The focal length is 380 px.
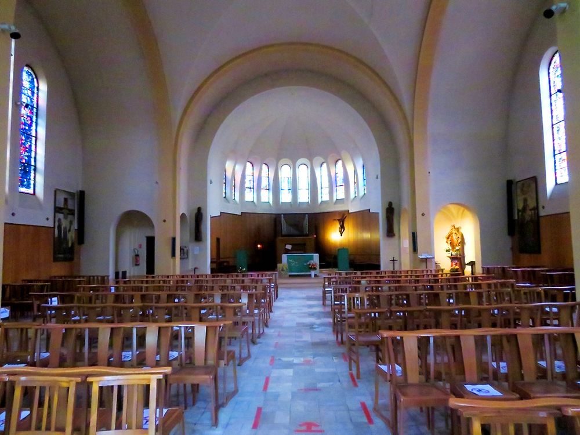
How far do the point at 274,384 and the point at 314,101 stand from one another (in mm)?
14040

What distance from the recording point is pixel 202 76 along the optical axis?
12883 millimetres

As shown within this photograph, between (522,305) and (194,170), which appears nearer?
(522,305)

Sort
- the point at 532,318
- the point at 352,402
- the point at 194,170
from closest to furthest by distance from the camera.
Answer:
the point at 352,402 → the point at 532,318 → the point at 194,170

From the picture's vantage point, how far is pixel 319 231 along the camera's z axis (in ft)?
68.2

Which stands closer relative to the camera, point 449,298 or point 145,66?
point 449,298

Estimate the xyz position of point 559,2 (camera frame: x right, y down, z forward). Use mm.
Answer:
(4080, -3247, 5773)

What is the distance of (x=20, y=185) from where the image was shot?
417 inches

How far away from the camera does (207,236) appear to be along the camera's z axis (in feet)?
48.3

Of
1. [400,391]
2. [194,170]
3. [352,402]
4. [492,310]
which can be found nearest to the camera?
[400,391]

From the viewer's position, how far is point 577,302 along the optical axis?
12.5ft

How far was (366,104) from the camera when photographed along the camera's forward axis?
14.8 m

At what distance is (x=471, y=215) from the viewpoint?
1419cm

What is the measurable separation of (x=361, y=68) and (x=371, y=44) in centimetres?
116

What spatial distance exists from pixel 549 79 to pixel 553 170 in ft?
8.90

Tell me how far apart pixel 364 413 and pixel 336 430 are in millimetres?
413

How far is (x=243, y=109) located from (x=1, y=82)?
10974 millimetres

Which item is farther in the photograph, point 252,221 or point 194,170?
point 252,221

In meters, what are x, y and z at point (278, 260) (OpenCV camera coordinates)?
(-0.60, 2.14, 19.22)

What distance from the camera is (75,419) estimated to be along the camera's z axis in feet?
7.72

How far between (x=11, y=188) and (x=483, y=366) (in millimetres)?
11381

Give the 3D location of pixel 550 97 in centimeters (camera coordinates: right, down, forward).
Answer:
(756, -350, 1111)

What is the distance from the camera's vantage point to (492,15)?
10.9 m
